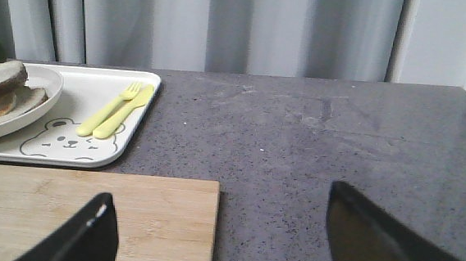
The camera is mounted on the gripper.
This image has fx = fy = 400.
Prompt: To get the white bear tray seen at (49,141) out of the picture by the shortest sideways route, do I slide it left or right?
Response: left

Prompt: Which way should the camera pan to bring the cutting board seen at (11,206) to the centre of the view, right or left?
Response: left

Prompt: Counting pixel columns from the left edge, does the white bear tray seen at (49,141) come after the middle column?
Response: no

